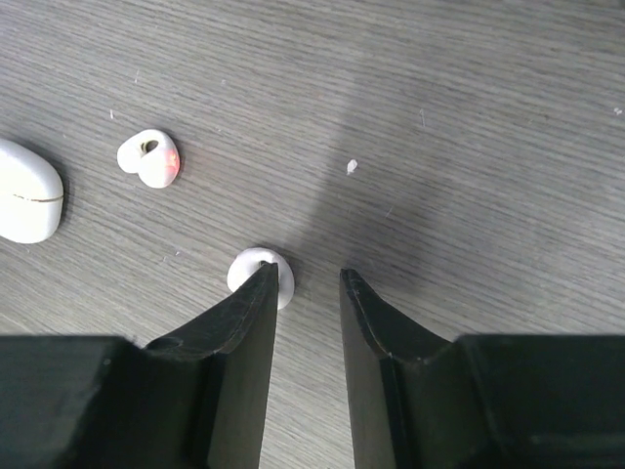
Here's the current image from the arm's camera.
A gripper closing on the earbud at (148, 153) needs an opening of about 2.6 cm.
Measured from the camera, the white charging case is 17.3 cm away.
